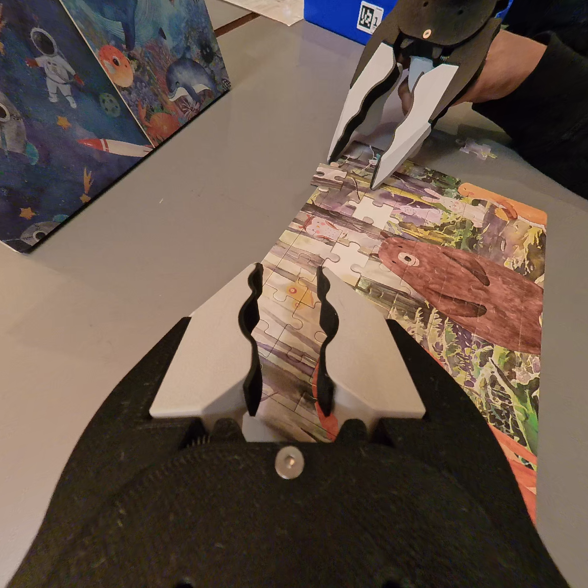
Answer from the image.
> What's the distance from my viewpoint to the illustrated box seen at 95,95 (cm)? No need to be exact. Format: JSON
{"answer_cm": 20}
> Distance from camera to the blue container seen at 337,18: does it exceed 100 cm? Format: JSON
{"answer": false}
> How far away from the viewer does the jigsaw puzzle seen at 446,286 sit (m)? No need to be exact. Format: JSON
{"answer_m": 0.20}
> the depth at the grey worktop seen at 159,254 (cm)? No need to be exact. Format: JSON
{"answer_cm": 20}
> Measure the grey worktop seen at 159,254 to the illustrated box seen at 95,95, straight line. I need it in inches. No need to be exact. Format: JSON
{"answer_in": 6}
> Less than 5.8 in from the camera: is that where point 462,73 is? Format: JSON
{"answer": false}
